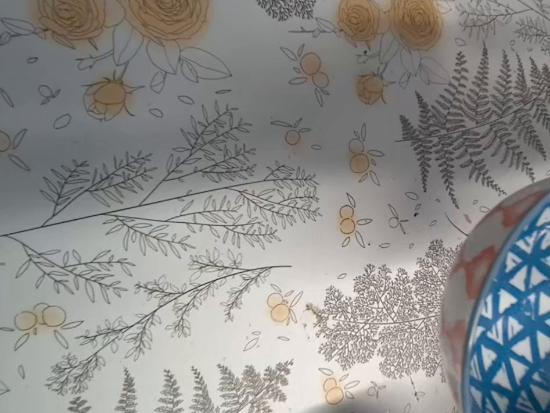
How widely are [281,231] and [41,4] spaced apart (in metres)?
0.148

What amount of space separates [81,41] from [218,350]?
15.8 centimetres

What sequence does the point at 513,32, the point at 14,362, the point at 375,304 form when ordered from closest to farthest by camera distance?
1. the point at 14,362
2. the point at 375,304
3. the point at 513,32

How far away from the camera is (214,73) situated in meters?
0.225

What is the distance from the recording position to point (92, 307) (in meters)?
0.214

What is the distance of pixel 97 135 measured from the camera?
0.216 m

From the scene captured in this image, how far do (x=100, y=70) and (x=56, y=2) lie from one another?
32 mm

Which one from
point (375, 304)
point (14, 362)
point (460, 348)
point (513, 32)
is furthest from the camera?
point (513, 32)

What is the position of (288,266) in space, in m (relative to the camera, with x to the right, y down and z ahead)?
(0.010, 0.032, 0.230)

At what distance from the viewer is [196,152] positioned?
22.3 centimetres

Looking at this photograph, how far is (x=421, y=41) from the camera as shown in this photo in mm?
246

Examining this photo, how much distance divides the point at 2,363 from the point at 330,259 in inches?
6.25

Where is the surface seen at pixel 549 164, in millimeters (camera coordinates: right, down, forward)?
(210, -31, 263)

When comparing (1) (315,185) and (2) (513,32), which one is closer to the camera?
(1) (315,185)

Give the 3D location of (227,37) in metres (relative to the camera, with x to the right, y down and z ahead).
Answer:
(-0.022, -0.085, 0.226)

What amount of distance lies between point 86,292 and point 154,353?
0.042 m

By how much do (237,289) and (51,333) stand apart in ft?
0.276

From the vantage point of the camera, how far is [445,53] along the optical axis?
9.77 inches

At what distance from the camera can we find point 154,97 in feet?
0.721

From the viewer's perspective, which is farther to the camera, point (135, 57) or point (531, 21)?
point (531, 21)

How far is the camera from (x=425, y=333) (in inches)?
9.57

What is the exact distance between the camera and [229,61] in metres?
0.226

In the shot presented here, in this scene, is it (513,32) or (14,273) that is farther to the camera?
(513,32)
